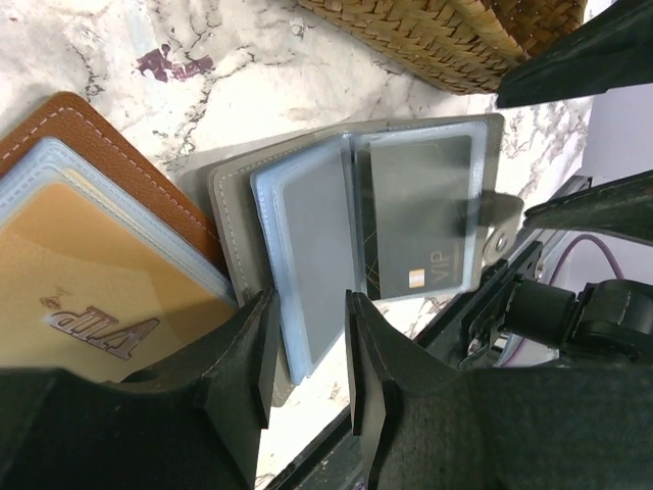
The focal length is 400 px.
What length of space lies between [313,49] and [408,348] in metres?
0.13

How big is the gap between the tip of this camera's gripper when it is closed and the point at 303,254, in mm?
22

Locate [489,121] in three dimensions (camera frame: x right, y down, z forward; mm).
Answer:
(70, -57, 176)

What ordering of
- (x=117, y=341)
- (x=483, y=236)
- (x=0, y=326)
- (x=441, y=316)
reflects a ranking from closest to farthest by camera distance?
1. (x=0, y=326)
2. (x=117, y=341)
3. (x=483, y=236)
4. (x=441, y=316)

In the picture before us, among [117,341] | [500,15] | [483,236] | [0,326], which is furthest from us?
[500,15]

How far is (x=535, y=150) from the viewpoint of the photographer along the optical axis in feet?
1.33

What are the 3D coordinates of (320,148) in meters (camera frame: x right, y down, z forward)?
(-0.004, -0.041, 0.162)

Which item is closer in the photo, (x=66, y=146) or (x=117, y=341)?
(x=66, y=146)

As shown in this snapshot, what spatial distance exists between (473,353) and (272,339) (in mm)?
312

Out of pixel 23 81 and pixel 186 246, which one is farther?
pixel 186 246

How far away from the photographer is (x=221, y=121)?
0.14 m

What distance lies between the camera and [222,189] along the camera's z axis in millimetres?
131

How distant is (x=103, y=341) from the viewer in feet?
0.39

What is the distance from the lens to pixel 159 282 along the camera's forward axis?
12.6 centimetres

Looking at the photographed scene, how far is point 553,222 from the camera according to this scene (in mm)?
146

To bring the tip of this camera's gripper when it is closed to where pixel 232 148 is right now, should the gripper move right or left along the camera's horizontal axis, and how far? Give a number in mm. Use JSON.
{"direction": "left", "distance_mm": 29}

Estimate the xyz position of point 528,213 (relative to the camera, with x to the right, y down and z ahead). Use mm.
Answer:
(75, -14, 151)

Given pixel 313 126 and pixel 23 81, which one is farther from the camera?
pixel 313 126

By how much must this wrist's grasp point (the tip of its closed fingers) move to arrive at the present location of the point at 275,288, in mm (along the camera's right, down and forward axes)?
(-14, -4, 6)

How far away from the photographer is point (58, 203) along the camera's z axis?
10.0 centimetres

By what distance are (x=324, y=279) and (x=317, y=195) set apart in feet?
0.13

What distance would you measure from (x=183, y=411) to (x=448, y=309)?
12.94 inches

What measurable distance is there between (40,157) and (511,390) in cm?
11.2

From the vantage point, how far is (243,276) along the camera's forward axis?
0.14 meters

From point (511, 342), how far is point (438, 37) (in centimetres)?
45.8

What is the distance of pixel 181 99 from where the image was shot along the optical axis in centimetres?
12.9

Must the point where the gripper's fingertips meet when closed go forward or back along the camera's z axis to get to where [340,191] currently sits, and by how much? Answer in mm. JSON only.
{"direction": "forward", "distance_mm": 30}
